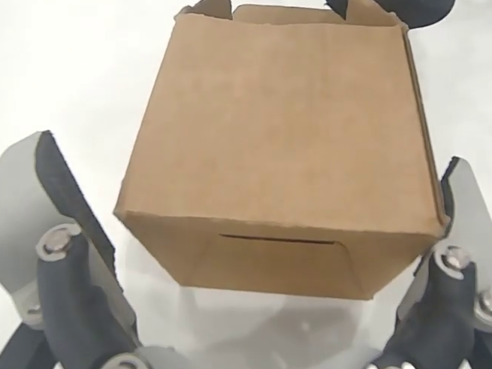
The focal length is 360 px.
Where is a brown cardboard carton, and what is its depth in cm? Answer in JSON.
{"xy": [282, 165], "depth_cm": 9.1}
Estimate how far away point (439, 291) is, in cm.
7.5
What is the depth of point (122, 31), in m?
0.253
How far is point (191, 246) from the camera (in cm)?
10.4
